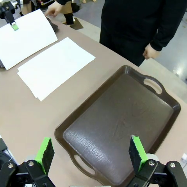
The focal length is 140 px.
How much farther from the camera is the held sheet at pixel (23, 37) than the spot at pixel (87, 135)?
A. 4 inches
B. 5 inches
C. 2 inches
B
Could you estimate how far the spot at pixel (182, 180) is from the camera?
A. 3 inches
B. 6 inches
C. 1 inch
A
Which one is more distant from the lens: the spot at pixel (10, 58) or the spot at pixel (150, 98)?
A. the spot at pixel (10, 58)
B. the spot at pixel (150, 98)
A
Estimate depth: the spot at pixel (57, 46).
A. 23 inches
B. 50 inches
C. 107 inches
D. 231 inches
A
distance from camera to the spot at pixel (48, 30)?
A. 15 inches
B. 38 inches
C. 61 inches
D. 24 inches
D
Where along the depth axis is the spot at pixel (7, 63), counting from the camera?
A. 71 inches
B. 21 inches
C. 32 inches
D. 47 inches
B
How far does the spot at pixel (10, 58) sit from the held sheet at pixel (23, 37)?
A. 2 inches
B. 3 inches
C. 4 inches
C
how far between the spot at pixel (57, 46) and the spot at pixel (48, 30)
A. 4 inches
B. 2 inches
A
